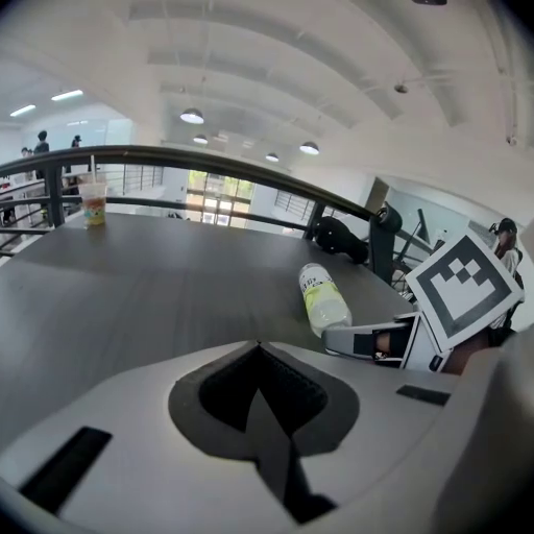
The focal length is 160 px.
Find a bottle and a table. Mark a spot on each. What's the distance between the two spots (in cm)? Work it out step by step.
Bottle: pixel (322, 298), depth ≈ 23.5 cm
Table: pixel (128, 304), depth ≈ 18.5 cm
Gap in the image plane ≈ 28.5 cm
Depth gap = 23.5 − 18.5 = 5.0 cm
Straight-line distance = √(gap in the image plane² + depth gap²) = √(28.5² + 5.0²) = 28.9 cm
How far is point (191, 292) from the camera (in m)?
0.25
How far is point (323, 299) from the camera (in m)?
0.23
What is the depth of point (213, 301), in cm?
24.3
